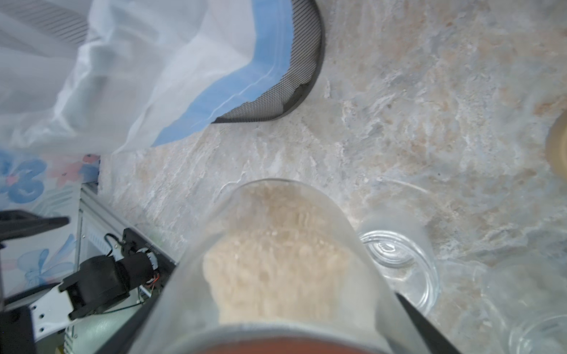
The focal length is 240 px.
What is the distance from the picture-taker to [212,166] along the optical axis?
0.437 metres

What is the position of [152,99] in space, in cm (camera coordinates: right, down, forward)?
(-7.5, -4.1, 13.7)

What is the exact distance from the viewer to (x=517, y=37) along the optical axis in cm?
23.3

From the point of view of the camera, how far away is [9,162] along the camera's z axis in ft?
1.697

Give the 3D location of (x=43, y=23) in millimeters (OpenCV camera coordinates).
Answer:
(-211, -126, 209)

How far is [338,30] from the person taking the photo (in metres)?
0.308

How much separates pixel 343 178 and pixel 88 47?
28.8cm

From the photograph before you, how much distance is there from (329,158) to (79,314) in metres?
0.464

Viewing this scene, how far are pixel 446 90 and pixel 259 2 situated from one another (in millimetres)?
239

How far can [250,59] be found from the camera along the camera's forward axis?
11.8cm

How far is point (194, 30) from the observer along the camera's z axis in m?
0.100

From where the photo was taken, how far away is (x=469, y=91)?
0.838 ft

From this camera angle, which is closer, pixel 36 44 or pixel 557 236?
pixel 36 44

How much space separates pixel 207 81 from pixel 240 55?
0.086 ft

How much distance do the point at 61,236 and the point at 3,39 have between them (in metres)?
0.665

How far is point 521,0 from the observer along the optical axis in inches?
9.00

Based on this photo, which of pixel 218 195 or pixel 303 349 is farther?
pixel 218 195

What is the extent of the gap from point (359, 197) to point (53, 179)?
2.378 ft

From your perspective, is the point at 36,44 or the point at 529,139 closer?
the point at 36,44

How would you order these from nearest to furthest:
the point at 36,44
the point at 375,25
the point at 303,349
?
the point at 303,349, the point at 36,44, the point at 375,25

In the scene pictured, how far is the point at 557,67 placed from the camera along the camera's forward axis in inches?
8.80

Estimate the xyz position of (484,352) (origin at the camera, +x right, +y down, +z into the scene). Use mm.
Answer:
(229, 186, 284)

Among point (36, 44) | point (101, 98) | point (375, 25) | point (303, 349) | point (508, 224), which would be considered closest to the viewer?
point (303, 349)
